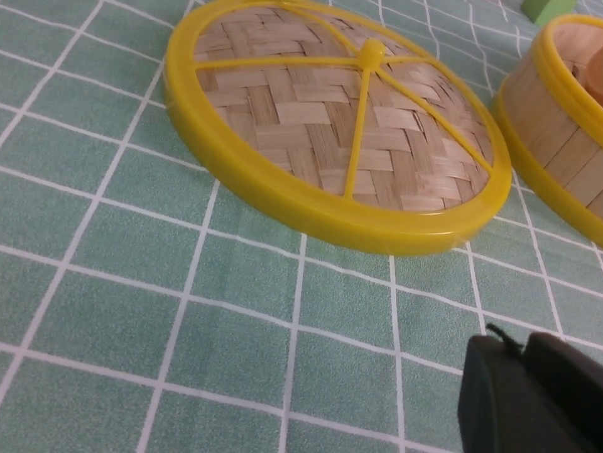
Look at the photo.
Depth reading at the spot at (x=537, y=429)? Answer in centimeters. Use a full sentence. -> Relative to the camera, the spot at (x=537, y=429) sits at a depth of 8.5 cm.
Depth of the spot at (x=399, y=157) from the viewer? Answer in centimeters. Use a full sentence. -> The estimated depth of the spot at (x=399, y=157) from the camera is 29.8 cm.
what is distance of the spot at (x=439, y=333) to the camera
Answer in centimeters. Use a full sentence. -> From the look of it, the spot at (x=439, y=333) is 26.1 cm from the camera.
How do the spot at (x=276, y=104) and the spot at (x=211, y=284) compare, which is closer to the camera? Use a full sentence. -> Of the two, the spot at (x=276, y=104) and the spot at (x=211, y=284), the one nearest the camera is the spot at (x=211, y=284).
how far is the spot at (x=211, y=284) from the spot at (x=399, y=157) in real life
Answer in centimeters. Use a full sentence. -> The spot at (x=399, y=157) and the spot at (x=211, y=284) sit about 12.5 cm from each other.
So how far away from us is the spot at (x=170, y=53) in this picture? Answer in centimeters. Use a full sentence. -> Relative to the camera, the spot at (x=170, y=53) sits at a depth of 30.4 cm.
What's the distance from my viewpoint to the spot at (x=240, y=229)? Answer in centimeters. Use a full sentence. -> The range from the camera to the spot at (x=240, y=229) is 25.9 cm.
How far from the spot at (x=439, y=333) is the spot at (x=170, y=53)? Answer in centimeters. Use a full sentence. -> The distance from the spot at (x=170, y=53) to the spot at (x=439, y=333) is 19.9 cm.
